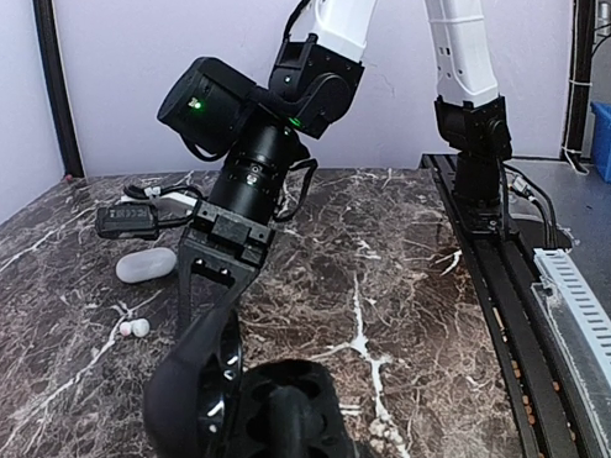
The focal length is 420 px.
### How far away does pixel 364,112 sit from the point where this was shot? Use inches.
28.7 inches

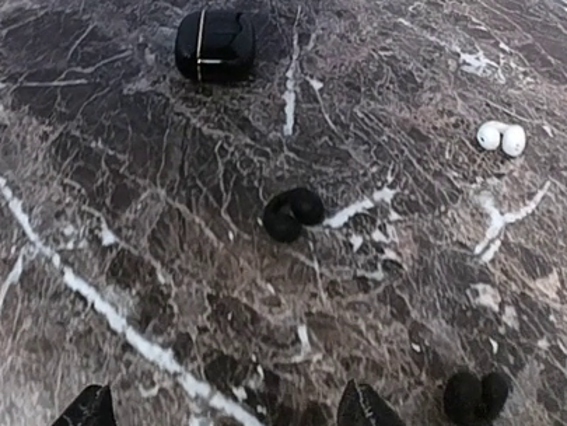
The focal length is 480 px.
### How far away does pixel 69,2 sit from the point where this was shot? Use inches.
11.7 inches

